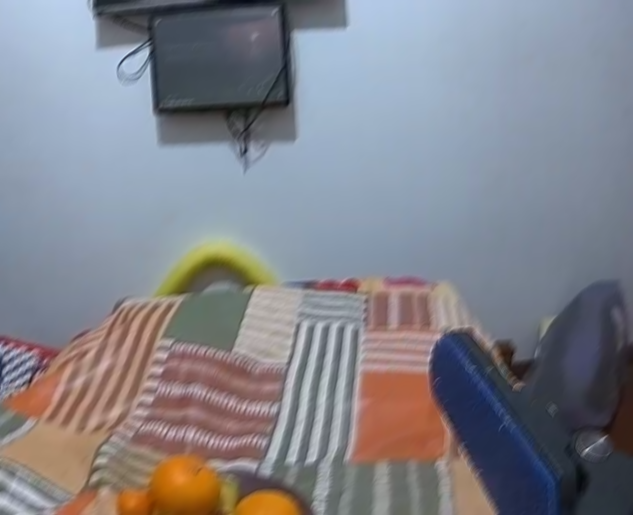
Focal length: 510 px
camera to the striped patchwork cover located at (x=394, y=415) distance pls 65 cm
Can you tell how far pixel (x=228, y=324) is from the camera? 80 cm
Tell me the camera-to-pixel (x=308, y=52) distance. 140 cm
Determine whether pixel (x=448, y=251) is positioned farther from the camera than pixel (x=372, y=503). yes
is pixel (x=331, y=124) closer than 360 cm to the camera yes
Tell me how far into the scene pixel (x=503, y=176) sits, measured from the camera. 152 cm
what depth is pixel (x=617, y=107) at 147 cm
